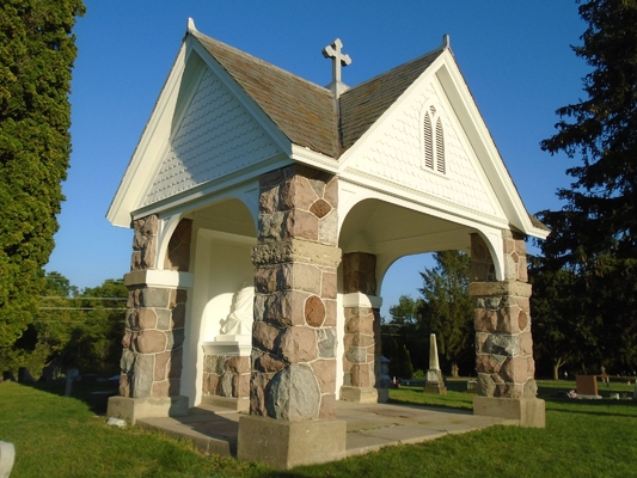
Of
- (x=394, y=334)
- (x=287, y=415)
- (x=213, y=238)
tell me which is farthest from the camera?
(x=394, y=334)

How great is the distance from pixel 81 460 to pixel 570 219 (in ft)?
49.1

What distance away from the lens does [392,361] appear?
3209 centimetres

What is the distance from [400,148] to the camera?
7464mm

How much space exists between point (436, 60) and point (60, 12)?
1181 cm

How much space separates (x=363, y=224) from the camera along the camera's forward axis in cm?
1098

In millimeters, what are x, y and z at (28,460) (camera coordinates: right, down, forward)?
(-3006, 2294, 5683)

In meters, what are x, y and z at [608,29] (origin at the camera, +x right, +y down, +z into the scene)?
(8.39, -6.06, 15.84)

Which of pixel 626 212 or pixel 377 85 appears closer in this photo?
pixel 377 85

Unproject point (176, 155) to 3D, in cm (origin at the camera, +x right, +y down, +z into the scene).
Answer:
(-218, -127, 840)

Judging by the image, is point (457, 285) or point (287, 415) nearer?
point (287, 415)

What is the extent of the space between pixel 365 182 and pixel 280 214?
131 centimetres

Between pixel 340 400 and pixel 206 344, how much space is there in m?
2.83

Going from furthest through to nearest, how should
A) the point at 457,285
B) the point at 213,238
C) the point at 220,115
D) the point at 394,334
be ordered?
the point at 394,334 → the point at 457,285 → the point at 213,238 → the point at 220,115

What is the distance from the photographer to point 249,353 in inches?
346

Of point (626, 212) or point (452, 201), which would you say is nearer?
point (452, 201)

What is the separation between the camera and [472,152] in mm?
8935

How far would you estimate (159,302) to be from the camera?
822 cm

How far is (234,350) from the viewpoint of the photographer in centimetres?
883

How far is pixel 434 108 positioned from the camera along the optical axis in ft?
27.3

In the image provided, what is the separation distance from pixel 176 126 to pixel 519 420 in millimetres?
6805

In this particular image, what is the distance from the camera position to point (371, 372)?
34.5 ft

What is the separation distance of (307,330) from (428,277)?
1286 inches
